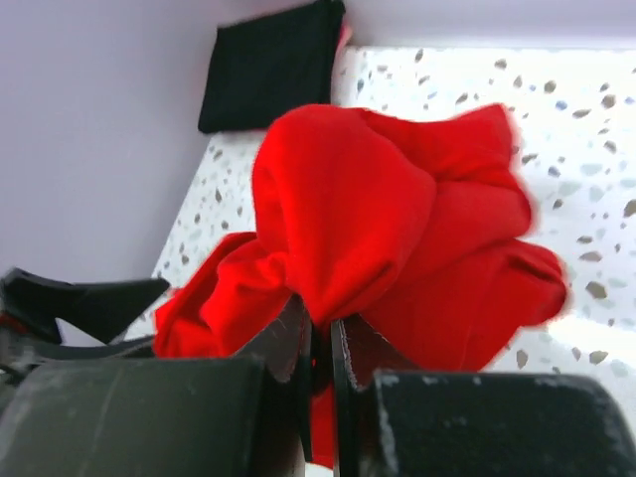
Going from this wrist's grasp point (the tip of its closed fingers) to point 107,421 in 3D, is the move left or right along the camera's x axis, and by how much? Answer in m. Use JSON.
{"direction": "left", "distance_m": 0.016}

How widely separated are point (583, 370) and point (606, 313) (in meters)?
0.066

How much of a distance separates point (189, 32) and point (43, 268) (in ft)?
1.609

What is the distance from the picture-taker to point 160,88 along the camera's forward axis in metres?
0.708

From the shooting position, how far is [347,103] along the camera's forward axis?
2.140ft

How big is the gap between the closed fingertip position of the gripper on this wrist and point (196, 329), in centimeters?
6.8

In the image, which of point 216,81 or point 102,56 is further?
point 216,81

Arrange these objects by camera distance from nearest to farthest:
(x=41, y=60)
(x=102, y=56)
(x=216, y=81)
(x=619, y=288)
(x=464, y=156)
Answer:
(x=464, y=156), (x=619, y=288), (x=41, y=60), (x=102, y=56), (x=216, y=81)

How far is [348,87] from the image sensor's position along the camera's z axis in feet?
2.170

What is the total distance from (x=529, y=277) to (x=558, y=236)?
34.8cm

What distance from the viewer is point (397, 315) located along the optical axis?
0.470 feet

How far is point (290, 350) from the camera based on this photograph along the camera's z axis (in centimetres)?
8.3

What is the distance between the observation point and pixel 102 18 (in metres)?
0.602

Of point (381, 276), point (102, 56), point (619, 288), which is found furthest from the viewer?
point (102, 56)

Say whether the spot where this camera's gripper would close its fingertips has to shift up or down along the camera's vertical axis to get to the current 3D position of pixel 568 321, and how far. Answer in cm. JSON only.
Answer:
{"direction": "down", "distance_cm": 6.8}

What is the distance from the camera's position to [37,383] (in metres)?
0.033

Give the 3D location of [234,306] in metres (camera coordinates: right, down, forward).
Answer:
(-0.033, 0.022, 0.139)

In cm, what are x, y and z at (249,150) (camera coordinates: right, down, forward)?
(-14.2, -17.6, 73.1)

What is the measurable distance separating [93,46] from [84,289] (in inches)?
18.67

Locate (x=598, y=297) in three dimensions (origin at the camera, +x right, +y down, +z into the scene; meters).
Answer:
(0.299, 0.058, 0.424)

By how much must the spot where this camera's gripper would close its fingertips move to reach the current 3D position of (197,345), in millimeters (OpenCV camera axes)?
(-57, 28, 28)

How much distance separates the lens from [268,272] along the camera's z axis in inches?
5.49

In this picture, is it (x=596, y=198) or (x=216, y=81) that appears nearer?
(x=596, y=198)

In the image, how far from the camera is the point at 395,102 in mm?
611

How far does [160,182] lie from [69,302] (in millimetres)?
486

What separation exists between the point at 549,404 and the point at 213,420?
2.7 cm

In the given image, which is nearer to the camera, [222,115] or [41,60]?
[41,60]
